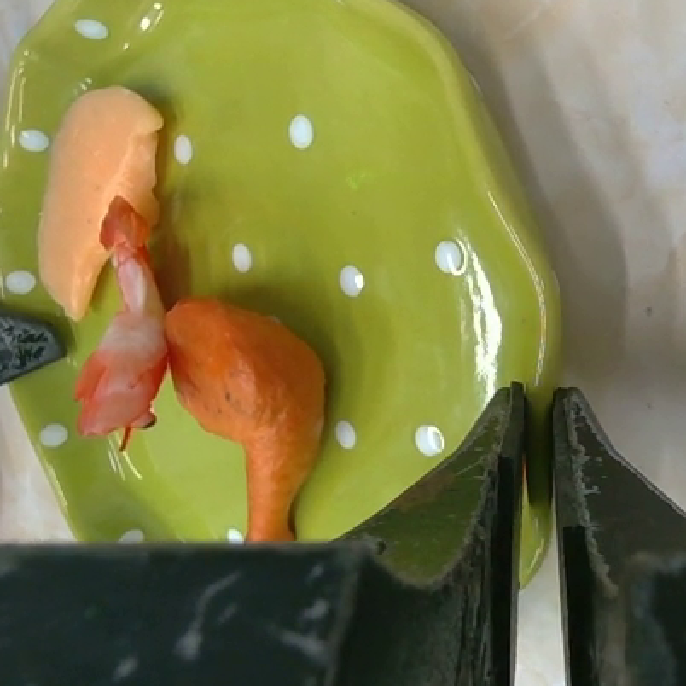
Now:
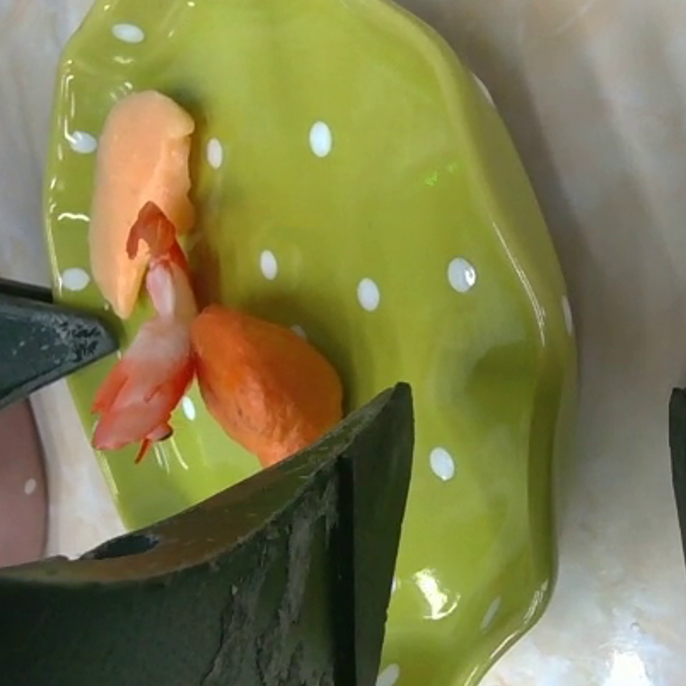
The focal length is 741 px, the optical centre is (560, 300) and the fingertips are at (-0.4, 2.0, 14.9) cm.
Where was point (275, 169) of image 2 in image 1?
[250, 164]
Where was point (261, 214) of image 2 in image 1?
[235, 208]
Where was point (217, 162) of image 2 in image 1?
[185, 158]
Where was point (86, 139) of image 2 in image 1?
[37, 137]
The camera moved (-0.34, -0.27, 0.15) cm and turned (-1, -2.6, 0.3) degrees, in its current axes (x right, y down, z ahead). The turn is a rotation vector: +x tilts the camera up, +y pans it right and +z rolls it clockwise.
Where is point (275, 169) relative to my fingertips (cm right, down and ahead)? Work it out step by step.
Match in image 1: (250, 164)
Lens distortion: too large to triangulate
Depth ≈ 18.1 cm
Right of the camera = (x - centre x) · depth / focal length = (275 - 560) · 18.1 / 741 = -7.0 cm
Down from the camera = (y - centre y) · depth / focal length = (169 - 300) · 18.1 / 741 = -3.2 cm
Offset = (right, down, depth) - fingertips = (-7.0, -3.2, 18.1) - (-0.4, 2.0, 14.9) = (-6.6, -5.2, 3.2) cm
Between the fingers? no
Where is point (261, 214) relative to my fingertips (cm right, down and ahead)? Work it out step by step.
Match in image 1: (235, 208)
Lens distortion: too large to triangulate
Depth ≈ 18.7 cm
Right of the camera = (x - centre x) · depth / focal length = (261 - 560) · 18.7 / 741 = -7.5 cm
Down from the camera = (y - centre y) · depth / focal length = (214 - 300) · 18.7 / 741 = -2.2 cm
Offset = (right, down, depth) - fingertips = (-7.5, -2.2, 18.7) - (-0.4, 2.0, 14.9) = (-7.1, -4.2, 3.8) cm
Between the fingers? no
